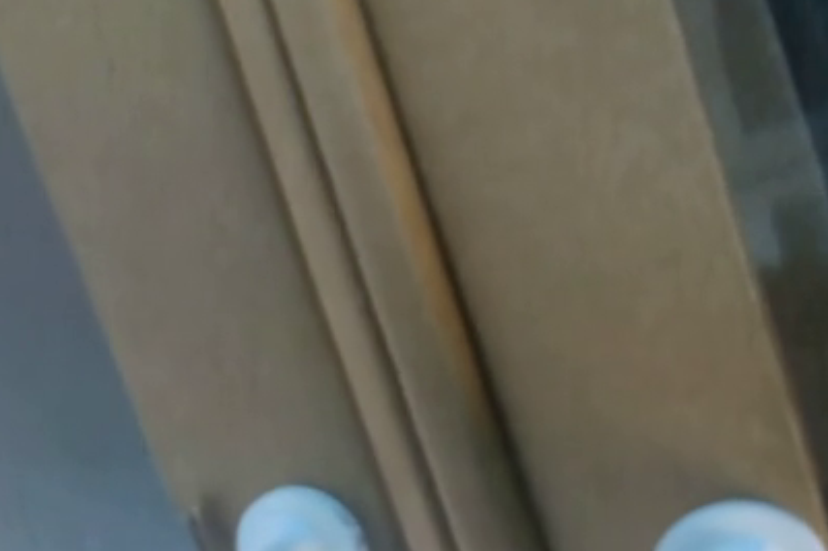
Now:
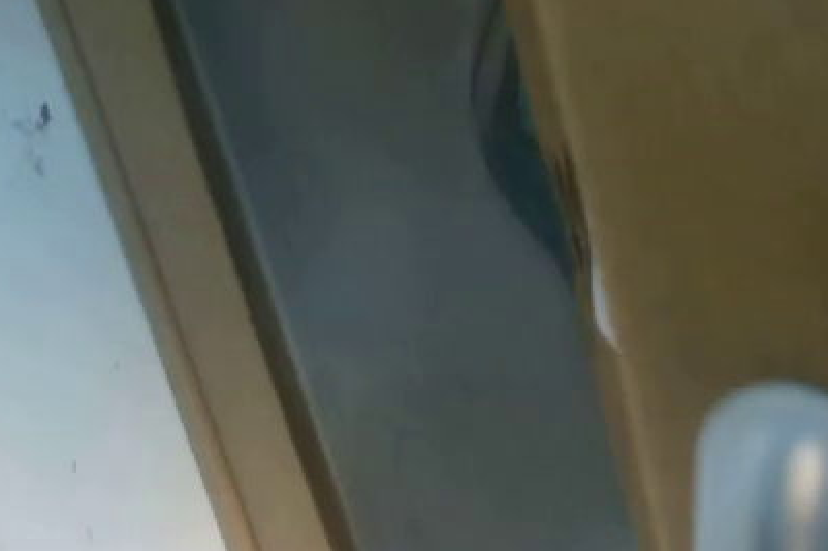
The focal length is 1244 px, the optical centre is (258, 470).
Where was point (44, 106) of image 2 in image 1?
out of view
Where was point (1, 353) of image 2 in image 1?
out of view
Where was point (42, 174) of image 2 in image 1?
out of view
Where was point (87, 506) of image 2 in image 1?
out of view
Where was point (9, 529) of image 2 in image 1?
out of view
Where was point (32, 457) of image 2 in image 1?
out of view
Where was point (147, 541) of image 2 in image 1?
out of view
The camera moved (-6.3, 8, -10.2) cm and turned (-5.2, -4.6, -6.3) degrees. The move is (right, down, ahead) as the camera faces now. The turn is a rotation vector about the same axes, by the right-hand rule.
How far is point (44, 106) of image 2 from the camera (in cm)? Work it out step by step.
Same point in image 1: out of view, so can't triangulate
Estimated depth: about 28.6 cm
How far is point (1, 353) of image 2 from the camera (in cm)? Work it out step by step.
Same point in image 1: out of view, so can't triangulate
Estimated depth: about 27.0 cm
